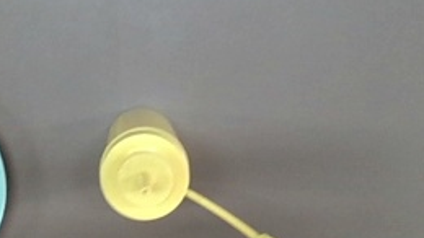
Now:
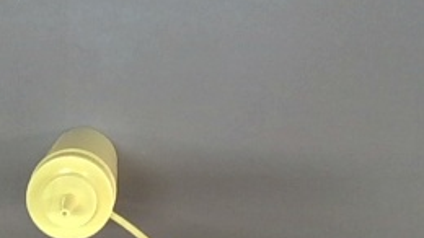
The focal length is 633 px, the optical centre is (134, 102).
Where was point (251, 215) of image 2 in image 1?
[316, 186]
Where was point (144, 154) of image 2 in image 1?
[202, 131]
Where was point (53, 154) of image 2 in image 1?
[122, 133]
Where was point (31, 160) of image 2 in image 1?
[92, 144]
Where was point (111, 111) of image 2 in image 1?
[168, 90]
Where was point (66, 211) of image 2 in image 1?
[145, 189]
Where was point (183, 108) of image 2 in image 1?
[240, 82]
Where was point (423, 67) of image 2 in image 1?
out of view
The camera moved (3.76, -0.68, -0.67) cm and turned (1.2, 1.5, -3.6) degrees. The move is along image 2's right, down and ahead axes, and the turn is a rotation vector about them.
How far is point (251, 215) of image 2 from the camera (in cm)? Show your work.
In image 1: (316, 186)
Lens distortion: small
With the camera's turn undone = (316, 186) rotated by (-1.2, -1.5, 3.6) degrees = (293, 210)
Parallax in x = 293 − 251 = 42 px
Pixels from centre = 293 − 134 = 159 px
Depth = (focal length × move right − pixels from centre × move ahead) ÷ parallax = (633 × 3.76 − 159 × (-0.67)) ÷ 42 = (2380.08 − (-106.53)) ÷ 42 = 2486.61 ÷ 42 = 59.2 cm
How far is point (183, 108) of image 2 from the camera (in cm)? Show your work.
In image 1: (240, 82)
Lens distortion: small
With the camera's turn undone = (240, 82) rotated by (-1.2, -1.5, 3.6) degrees = (224, 101)
Parallax in x = 224 − 183 = 41 px
Pixels from centre = 224 − 134 = 90 px
Depth = (focal length × move right − pixels from centre × move ahead) ÷ parallax = (633 × 3.76 − 90 × (-0.67)) ÷ 41 = (2380.08 − (-60.3)) ÷ 41 = 2440.38 ÷ 41 = 59.5 cm
